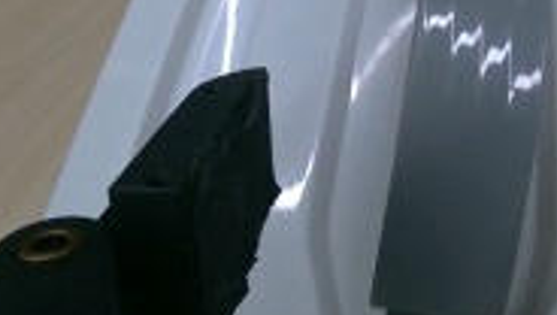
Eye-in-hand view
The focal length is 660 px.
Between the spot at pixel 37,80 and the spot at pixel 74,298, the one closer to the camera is the spot at pixel 74,298.
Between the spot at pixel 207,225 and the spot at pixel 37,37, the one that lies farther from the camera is the spot at pixel 37,37.
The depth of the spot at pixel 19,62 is 14.5 in.
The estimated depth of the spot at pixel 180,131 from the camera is 3.5 in.
